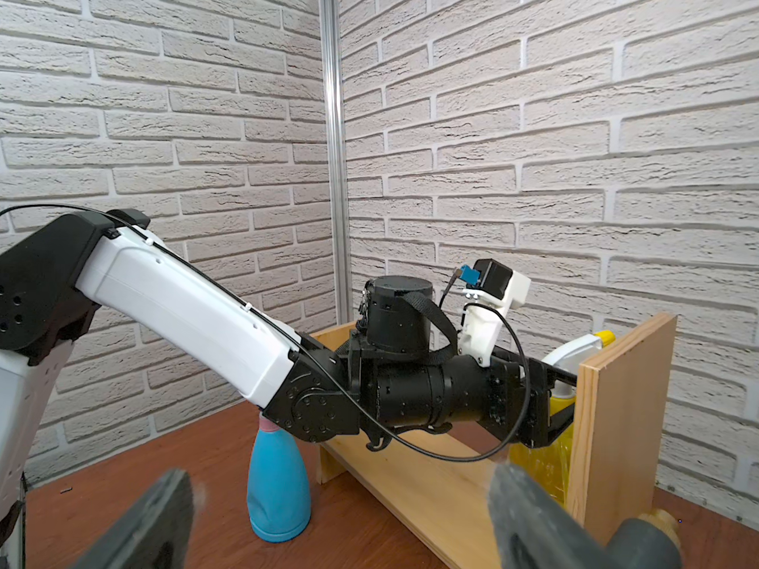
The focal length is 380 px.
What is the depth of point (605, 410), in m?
0.256
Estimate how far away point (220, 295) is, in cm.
32.6
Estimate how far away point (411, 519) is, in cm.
42.5
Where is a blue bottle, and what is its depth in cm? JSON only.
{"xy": [278, 486], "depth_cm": 48.5}
